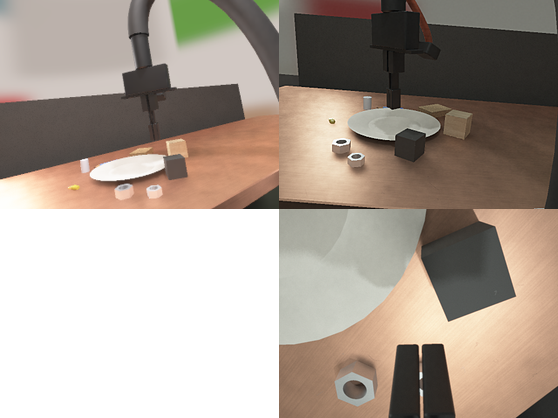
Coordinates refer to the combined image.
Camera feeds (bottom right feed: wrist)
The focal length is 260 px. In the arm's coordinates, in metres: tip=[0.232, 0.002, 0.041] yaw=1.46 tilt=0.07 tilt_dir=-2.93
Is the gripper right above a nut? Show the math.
Nut: pixel (354, 390)
Spot straight below the gripper: (421, 293)
Offset right in the image ≈ -0.062 m
Offset up in the image ≈ -0.089 m
Image right, in the arm's axes = (cos(yaw), sin(yaw)) = (cos(1.46), sin(1.46)) = (0.111, 0.994)
Image up, in the arm's axes = (-sin(yaw), cos(yaw)) = (-0.994, 0.111)
Move = offset right × image right + offset up × image up = -0.062 × (0.111, 0.994) + (-0.089) × (-0.994, 0.111) = (0.082, -0.072) m
New position = tip + move = (0.232, 0.002) + (0.082, -0.072) = (0.314, -0.070) m
Distance to move = √(0.082² + (-0.072)²) = 0.109 m
Lined up (within 0.02 m)? 0.109 ≥ 0.02, so no
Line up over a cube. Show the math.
Cube: pixel (468, 270)
Spot straight below the gripper: (421, 293)
Offset right in the image ≈ 0.028 m
Offset up in the image ≈ 0.029 m
Image right, in the arm's axes = (cos(yaw), sin(yaw)) = (cos(1.46), sin(1.46)) = (0.111, 0.994)
Image up, in the arm's axes = (-sin(yaw), cos(yaw)) = (-0.994, 0.111)
Move = offset right × image right + offset up × image up = 0.028 × (0.111, 0.994) + 0.029 × (-0.994, 0.111) = (-0.026, 0.031) m
New position = tip + move = (0.232, 0.002) + (-0.026, 0.031) = (0.206, 0.033) m
Distance to move = √((-0.026)² + 0.031²) = 0.040 m
Already lined up (within 0.02 m)? 0.040 ≥ 0.02, so no
